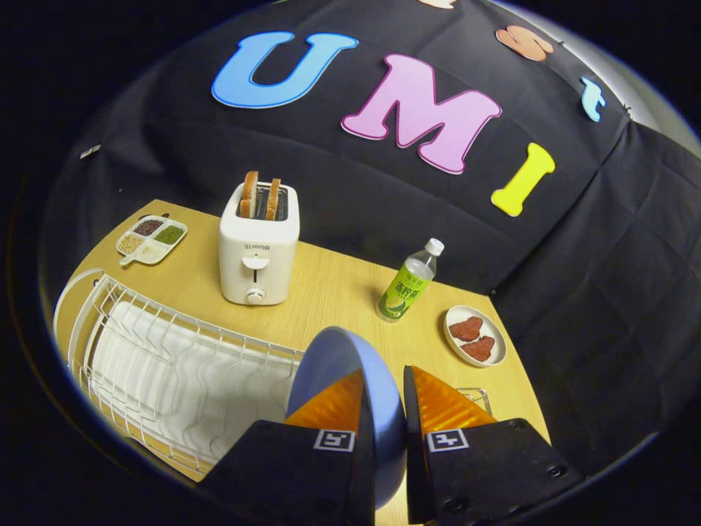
depth diff the wooden table at [336, 288] - the white toaster at [258, 245]	0.194 m
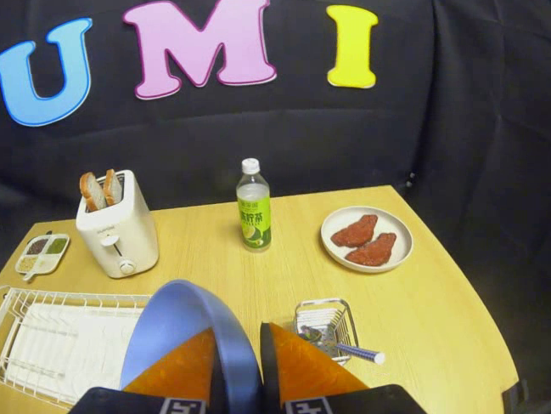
depth diff the spot at [167, 208] - the wooden table at [429, 314]	0.362 m
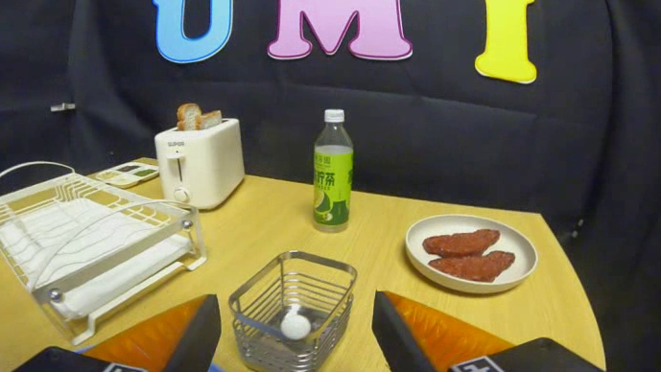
depth diff the spot at [80, 28] - the white toaster at [199, 164]	0.246 m
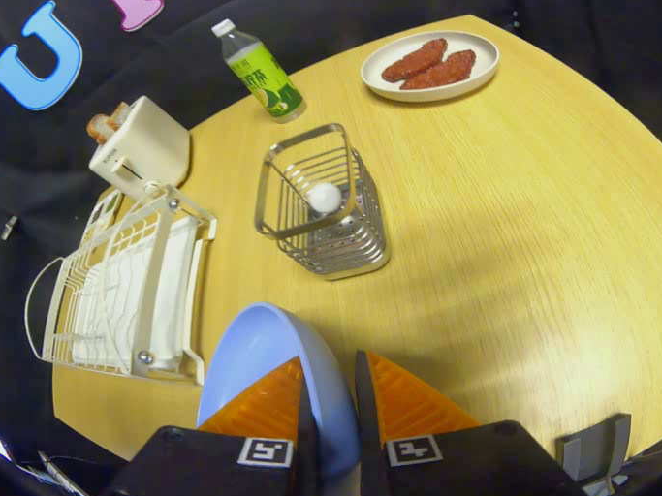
depth diff the white plate at [378, 69] - the spot at [562, 174]	0.173 m
